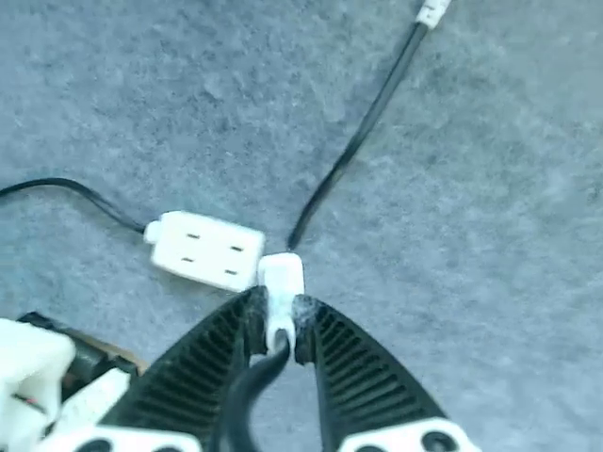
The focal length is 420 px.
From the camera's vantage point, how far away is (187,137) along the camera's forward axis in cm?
21.6

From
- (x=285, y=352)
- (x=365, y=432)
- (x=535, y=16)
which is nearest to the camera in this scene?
(x=365, y=432)

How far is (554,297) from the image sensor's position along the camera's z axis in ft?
0.686

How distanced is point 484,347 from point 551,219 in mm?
71

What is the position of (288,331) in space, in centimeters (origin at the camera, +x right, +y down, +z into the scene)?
(-0.7, 3.0, 11.9)

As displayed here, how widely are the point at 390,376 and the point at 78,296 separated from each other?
199mm

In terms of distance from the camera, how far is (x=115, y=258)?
0.226 metres

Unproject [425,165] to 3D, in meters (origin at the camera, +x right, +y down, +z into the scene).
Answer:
(0.055, -0.030, 0.208)

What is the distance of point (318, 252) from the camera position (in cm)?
21.7

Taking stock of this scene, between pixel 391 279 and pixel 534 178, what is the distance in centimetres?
8.3

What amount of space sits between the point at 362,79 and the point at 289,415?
0.178 m

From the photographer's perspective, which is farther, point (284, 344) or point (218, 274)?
point (218, 274)

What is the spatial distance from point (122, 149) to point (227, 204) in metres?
0.061

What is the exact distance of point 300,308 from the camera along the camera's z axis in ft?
0.408

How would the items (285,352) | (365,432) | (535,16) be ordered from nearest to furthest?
1. (365,432)
2. (285,352)
3. (535,16)

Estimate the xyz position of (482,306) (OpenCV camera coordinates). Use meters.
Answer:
(0.085, 0.040, 0.213)

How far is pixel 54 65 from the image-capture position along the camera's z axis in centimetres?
21.7

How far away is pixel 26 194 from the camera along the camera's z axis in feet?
0.739

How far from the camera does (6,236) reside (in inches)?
9.00

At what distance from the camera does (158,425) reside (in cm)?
7.9

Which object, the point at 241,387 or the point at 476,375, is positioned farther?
the point at 476,375

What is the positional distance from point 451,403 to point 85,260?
206mm

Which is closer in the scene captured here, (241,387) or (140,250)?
(241,387)
